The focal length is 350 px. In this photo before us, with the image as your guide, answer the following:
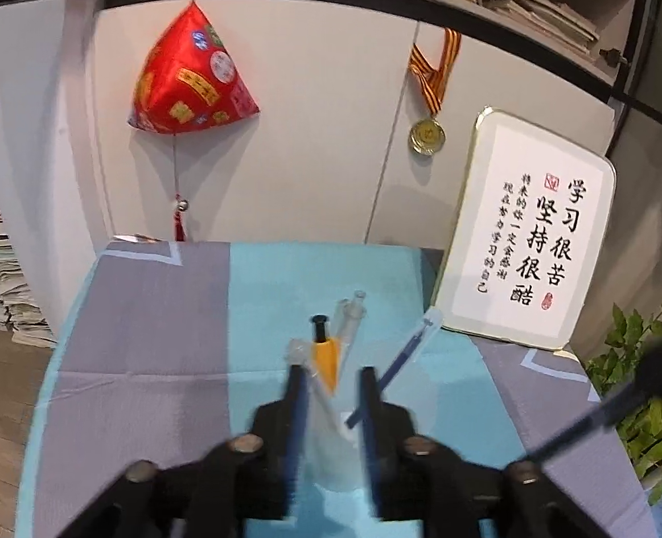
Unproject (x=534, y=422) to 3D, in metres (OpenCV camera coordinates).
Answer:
(0.201, 0.148, 0.277)

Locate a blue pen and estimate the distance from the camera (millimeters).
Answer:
(406,356), 202 millimeters

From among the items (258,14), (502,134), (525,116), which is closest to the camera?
(502,134)

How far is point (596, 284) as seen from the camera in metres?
0.717

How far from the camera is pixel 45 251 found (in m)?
0.531

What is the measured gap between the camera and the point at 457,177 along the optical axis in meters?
0.634

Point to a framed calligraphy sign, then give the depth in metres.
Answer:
(529, 254), 0.333 metres

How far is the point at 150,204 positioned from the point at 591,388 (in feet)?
2.471

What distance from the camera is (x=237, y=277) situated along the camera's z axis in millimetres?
375

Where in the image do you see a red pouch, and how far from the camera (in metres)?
[190, 74], 0.352 metres

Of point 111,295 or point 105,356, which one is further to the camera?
point 111,295

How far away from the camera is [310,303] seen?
1.189 feet

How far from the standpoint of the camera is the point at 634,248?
1.926 ft

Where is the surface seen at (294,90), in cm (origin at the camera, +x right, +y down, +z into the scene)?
(-5.9, -28.3, 49.9)

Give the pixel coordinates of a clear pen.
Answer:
(318, 390)

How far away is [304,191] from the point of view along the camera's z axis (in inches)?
24.37

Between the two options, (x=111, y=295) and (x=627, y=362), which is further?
(x=627, y=362)

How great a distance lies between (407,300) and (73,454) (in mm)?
368

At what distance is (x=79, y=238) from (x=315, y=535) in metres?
0.625

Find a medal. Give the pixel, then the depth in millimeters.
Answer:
[427, 135], 561 millimeters

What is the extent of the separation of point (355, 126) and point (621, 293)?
74.0 centimetres

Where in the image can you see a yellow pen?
[325,359]

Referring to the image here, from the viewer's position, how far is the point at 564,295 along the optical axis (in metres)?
0.338
